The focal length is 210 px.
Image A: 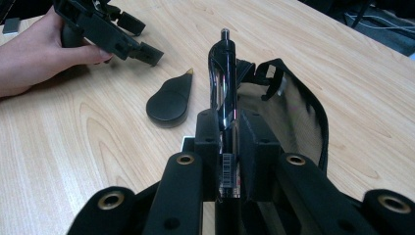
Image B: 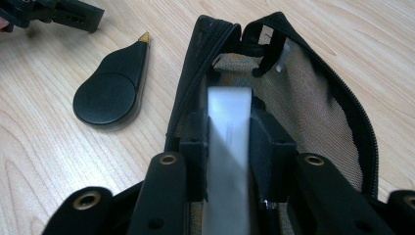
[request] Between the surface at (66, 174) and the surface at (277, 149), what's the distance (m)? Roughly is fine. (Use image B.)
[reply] 0.15
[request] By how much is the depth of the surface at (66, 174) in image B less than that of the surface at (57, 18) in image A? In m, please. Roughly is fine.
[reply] 0.10
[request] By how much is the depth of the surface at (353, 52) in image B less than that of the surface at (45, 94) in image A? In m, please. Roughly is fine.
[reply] 0.06
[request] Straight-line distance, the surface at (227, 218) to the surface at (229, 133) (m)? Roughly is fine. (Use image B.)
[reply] 0.04
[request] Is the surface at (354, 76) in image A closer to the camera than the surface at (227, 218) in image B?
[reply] No
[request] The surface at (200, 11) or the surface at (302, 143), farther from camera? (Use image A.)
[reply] surface at (200, 11)
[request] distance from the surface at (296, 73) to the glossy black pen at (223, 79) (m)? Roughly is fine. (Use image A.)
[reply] 0.24
